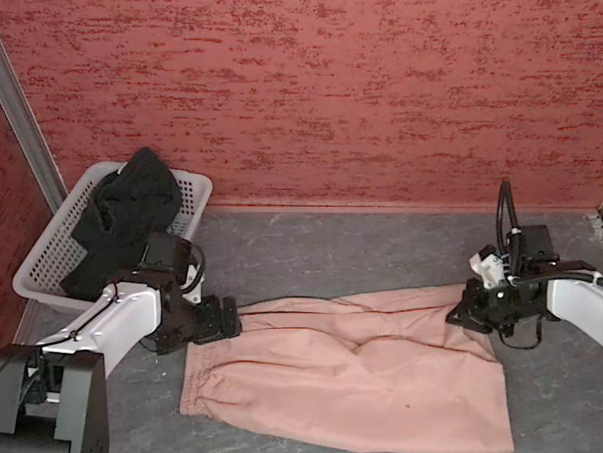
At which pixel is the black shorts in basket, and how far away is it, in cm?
(139, 199), 112.4 cm
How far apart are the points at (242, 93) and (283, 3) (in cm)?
18.7
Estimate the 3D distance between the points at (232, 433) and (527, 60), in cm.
80.4
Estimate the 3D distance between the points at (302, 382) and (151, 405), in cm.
25.4
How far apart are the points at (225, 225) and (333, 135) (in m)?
0.30
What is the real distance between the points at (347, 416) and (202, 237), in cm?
49.5
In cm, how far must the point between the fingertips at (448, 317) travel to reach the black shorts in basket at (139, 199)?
62.9
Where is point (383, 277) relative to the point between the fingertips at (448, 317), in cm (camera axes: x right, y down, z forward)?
-9.6, -6.7, 13.7
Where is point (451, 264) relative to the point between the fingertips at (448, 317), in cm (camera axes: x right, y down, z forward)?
4.3, -9.2, 15.6
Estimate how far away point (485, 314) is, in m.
0.89
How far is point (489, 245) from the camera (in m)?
0.96
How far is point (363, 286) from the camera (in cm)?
111.4
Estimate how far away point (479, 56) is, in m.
0.99
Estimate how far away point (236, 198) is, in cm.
125.1
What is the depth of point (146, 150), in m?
1.13
